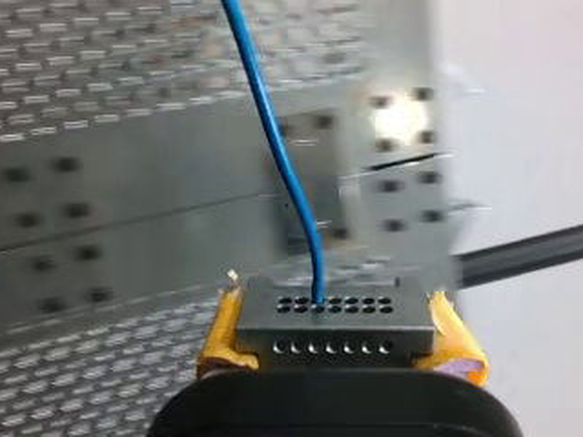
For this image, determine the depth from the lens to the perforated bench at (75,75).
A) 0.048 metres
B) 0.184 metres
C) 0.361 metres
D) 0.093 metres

C

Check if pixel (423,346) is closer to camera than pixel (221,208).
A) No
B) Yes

B

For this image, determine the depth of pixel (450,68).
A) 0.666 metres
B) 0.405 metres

B

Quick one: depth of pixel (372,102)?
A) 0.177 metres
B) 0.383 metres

B

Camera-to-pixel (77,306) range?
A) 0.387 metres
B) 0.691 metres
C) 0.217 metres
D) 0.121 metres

A

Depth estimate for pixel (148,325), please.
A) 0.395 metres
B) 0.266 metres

A

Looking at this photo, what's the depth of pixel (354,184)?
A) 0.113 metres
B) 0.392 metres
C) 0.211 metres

B

